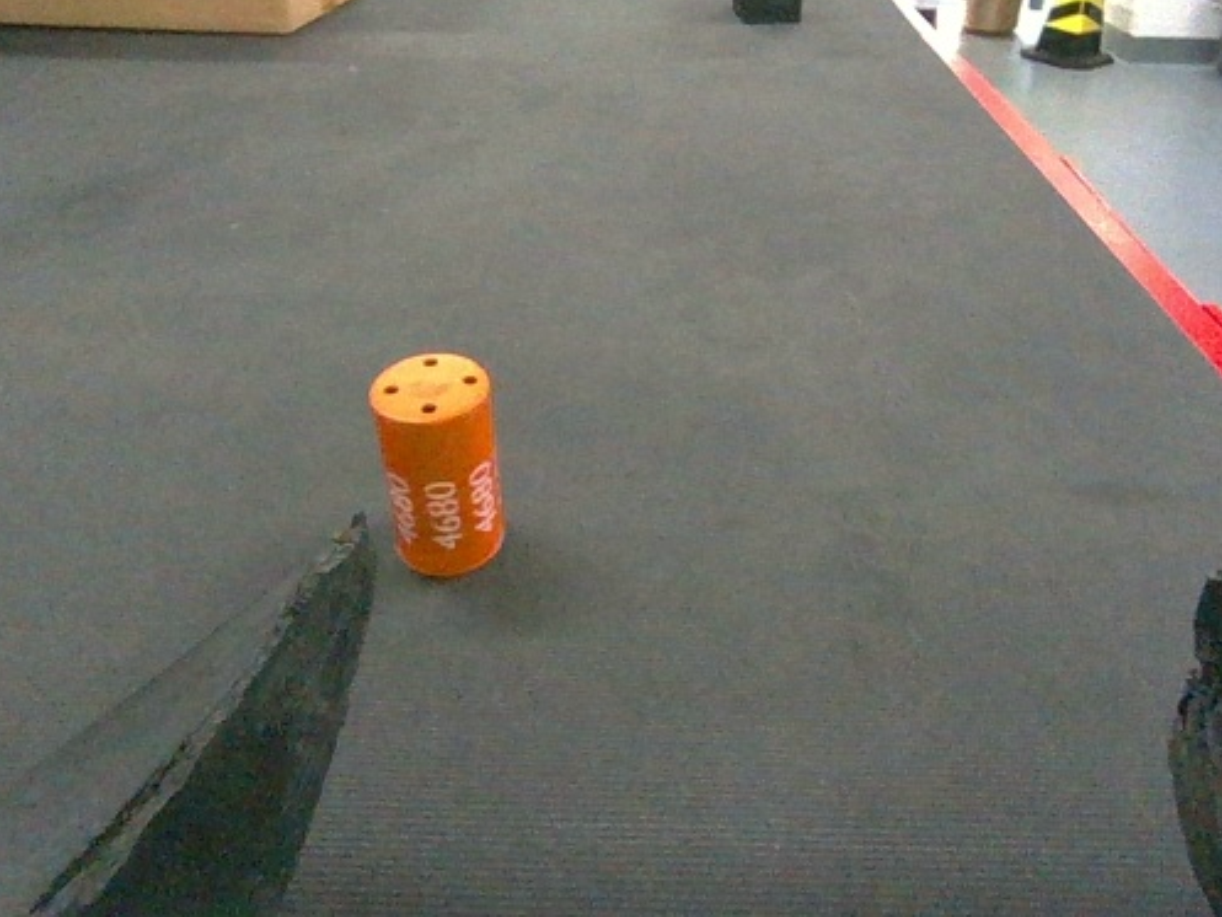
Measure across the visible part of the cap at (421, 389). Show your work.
True span ~ 4.3 cm
Edges: (372, 389), (488, 389)
Span in pixels = 488 - 372 = 116 px
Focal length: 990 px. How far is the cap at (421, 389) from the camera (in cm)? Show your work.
Distance = focal length * true span / span in pixels = 990 * 4.3 / 116 = 36.7 cm
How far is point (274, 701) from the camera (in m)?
0.081
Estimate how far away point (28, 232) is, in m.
0.681
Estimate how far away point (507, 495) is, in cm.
44.3
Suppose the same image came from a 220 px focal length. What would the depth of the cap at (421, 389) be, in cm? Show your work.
Distance = focal length * true span / span in pixels = 220 * 4.3 / 116 = 8.2 cm
